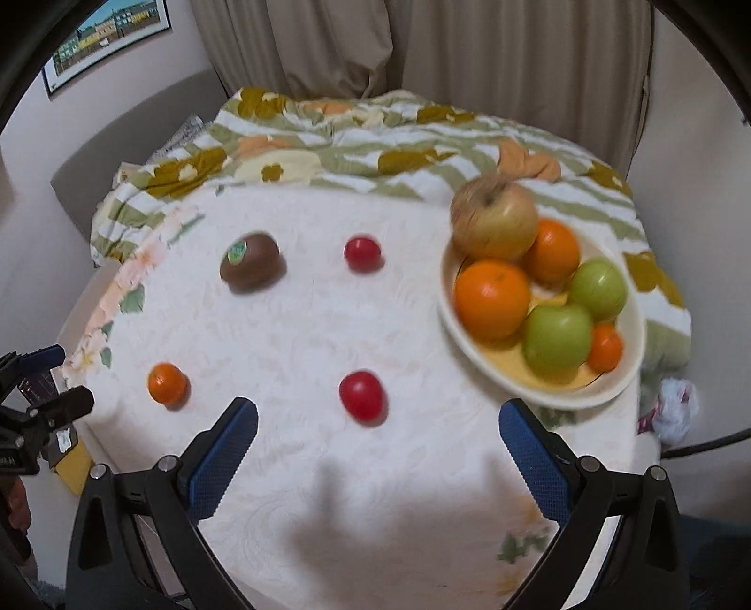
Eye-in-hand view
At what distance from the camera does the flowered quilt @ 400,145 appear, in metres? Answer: 0.738 metres
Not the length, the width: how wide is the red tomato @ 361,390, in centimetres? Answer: 2.7 centimetres
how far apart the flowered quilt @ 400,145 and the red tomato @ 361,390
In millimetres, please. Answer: 796 millimetres
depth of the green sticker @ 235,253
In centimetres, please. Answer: 23.6 centimetres
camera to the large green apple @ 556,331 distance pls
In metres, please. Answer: 0.159 metres
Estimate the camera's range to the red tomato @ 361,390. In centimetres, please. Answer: 17.9 centimetres
